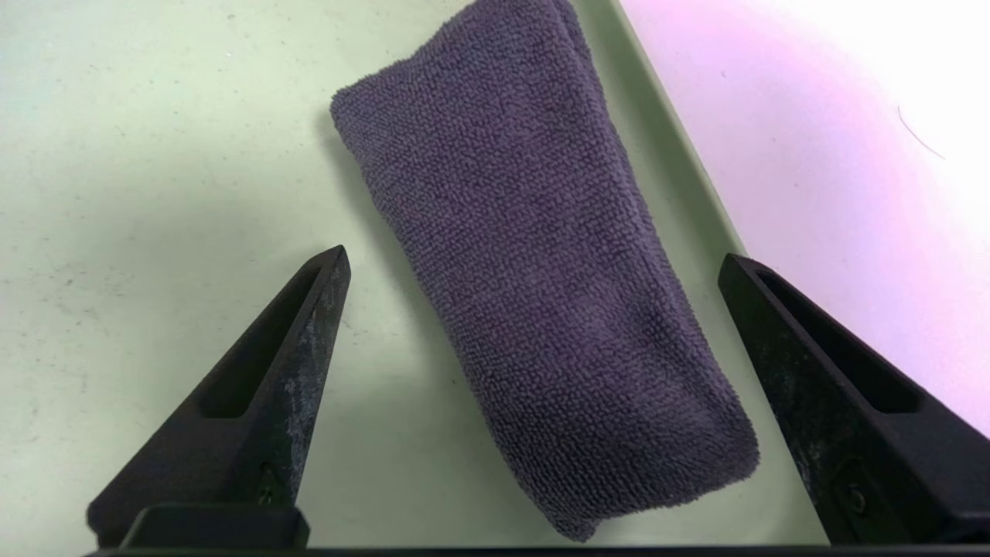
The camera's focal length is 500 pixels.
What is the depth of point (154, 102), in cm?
13.9
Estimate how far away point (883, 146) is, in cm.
16.6
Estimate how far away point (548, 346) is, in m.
0.100
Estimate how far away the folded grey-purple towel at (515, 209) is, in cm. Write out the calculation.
Actual size ~ 11.2 cm
Edges: (438, 30), (644, 509)
Size in pixels = sqrt((644 - 438)**2 + (509 - 30)**2) = 521 px
Distance from the camera = focal length * actual size / size in pixels = 500 * 11.2 / 521 = 10.7 cm
